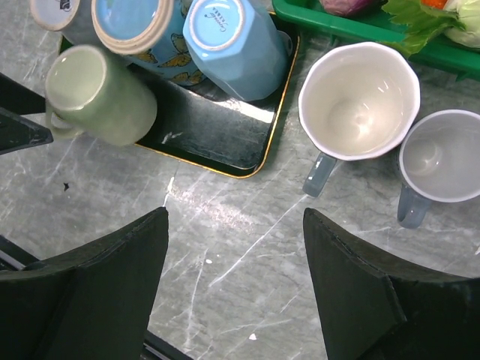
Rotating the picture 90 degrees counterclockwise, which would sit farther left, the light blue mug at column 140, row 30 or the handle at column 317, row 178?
the light blue mug

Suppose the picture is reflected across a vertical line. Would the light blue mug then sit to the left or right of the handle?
right

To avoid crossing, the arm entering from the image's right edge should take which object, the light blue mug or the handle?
the handle

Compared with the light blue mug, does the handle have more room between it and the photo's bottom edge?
no

